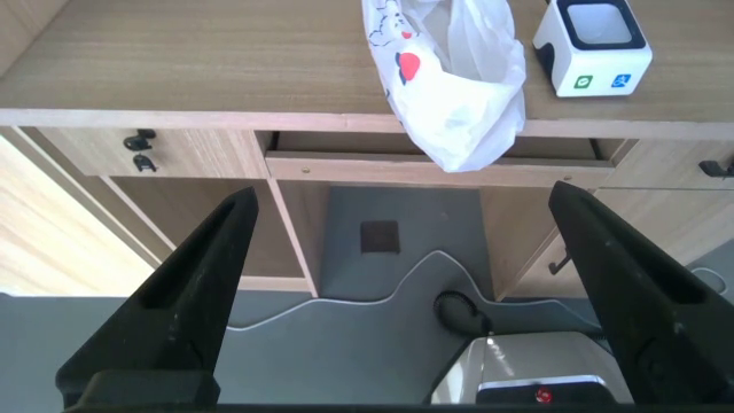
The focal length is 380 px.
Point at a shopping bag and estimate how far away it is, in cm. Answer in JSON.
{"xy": [452, 85], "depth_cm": 32.7}
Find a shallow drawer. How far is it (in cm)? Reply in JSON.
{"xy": [343, 155], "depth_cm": 53.3}
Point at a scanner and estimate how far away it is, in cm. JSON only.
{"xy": [591, 46], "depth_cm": 41.6}
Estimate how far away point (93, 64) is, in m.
0.490
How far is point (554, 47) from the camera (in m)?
0.444
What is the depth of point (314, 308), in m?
1.028
